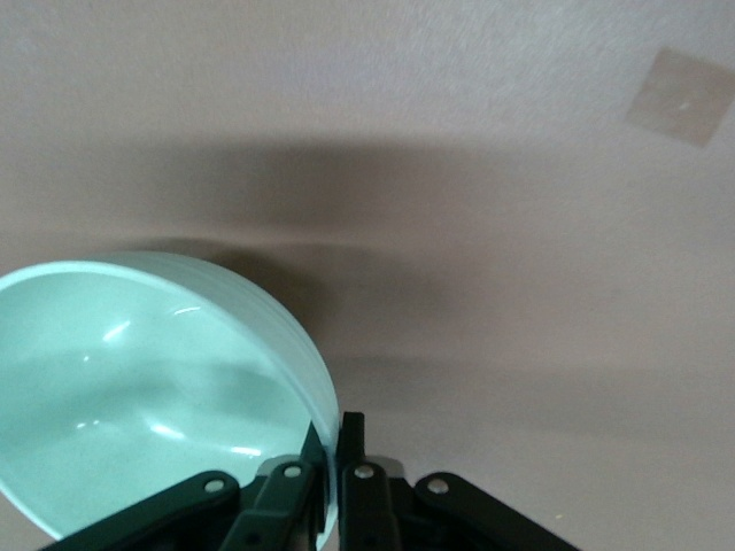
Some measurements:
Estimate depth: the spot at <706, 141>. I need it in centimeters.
Looks like 15.0 centimeters.
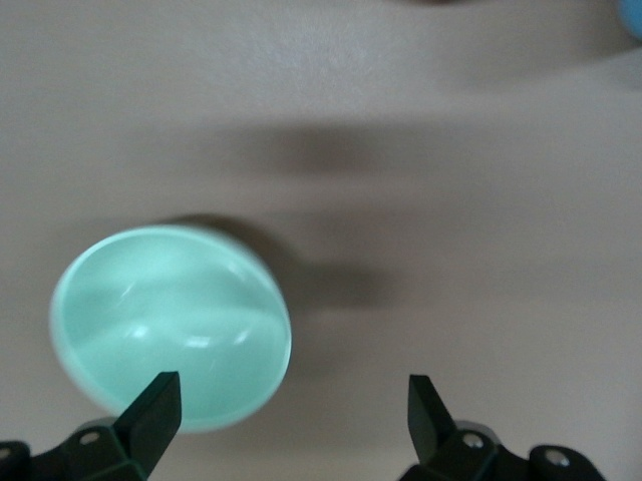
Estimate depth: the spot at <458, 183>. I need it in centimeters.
Looks like 24.7 centimeters.
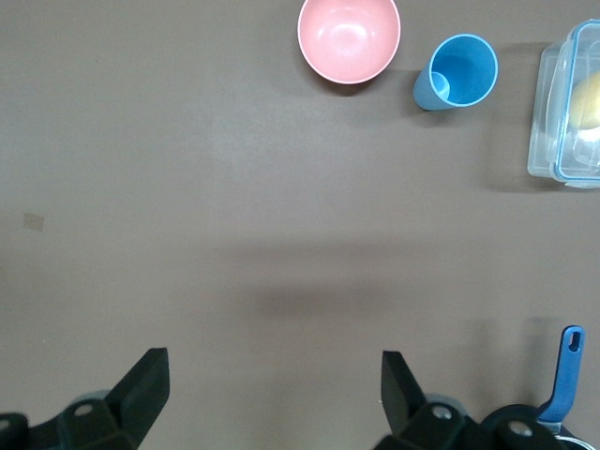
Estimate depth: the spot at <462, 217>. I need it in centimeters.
Looks like 55.9 centimeters.
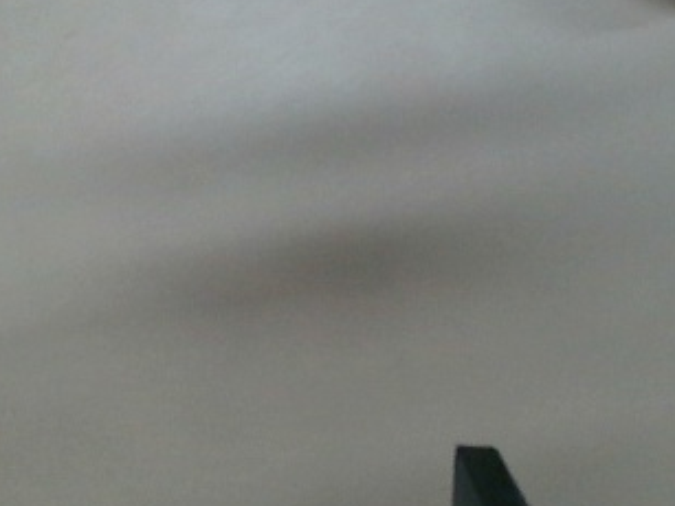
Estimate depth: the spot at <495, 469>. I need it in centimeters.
Looks like 14.3 centimeters.
